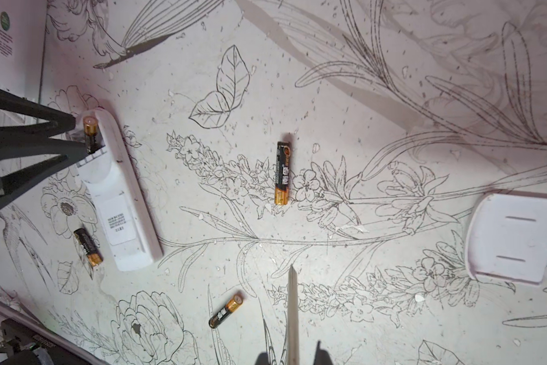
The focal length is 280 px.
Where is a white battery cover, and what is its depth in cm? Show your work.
Location: (508, 240)
Opposite edges: (511, 280), (518, 192)
Apparent size = sqrt((518 - 511)^2 + (280 - 192)^2) = 88 px
True size ≈ 5.1 cm
Depth = focal length * true size / apparent size = 280 * 5.1 / 88 = 16.2 cm
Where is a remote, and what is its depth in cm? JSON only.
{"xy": [119, 210], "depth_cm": 26.3}
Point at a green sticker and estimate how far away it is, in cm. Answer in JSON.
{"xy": [5, 21], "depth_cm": 26.8}
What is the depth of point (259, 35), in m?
0.195
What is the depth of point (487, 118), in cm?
15.5
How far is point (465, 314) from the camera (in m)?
0.181
